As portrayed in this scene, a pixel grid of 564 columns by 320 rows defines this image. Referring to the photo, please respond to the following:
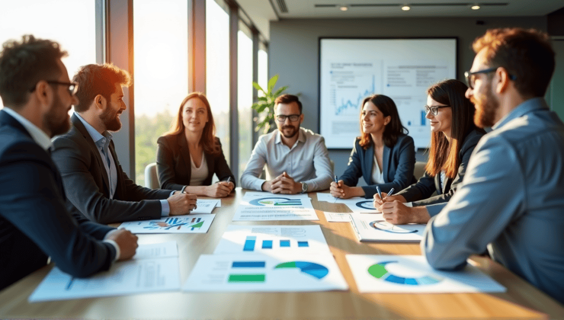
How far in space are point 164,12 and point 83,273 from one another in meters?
3.23

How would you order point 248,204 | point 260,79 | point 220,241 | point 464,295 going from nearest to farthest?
point 464,295
point 220,241
point 248,204
point 260,79

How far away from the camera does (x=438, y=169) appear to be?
8.00ft

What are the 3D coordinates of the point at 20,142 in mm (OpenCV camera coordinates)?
(-668, -44, 1078)

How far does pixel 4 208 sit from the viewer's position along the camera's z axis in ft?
3.48

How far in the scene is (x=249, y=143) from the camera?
26.1 ft

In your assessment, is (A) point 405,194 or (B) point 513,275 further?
(A) point 405,194

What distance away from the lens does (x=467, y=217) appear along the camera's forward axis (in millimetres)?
1142

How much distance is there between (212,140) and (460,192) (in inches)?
95.2

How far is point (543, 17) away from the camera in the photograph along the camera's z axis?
250 inches

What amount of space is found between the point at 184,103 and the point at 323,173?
3.98 feet

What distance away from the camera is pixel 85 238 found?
1.14 metres

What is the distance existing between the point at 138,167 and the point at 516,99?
2809 mm

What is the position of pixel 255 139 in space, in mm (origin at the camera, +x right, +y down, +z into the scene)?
(-505, -398, 8133)

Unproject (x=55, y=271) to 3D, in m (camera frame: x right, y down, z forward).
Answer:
(-0.65, 0.32, 1.22)

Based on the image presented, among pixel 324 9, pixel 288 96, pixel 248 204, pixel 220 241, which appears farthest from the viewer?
pixel 324 9

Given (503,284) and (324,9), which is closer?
(503,284)

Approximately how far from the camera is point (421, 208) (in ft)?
5.92

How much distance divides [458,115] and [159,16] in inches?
107

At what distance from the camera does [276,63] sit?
6.61 meters

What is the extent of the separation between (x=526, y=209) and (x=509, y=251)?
0.52 feet

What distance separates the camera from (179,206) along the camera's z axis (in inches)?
78.5
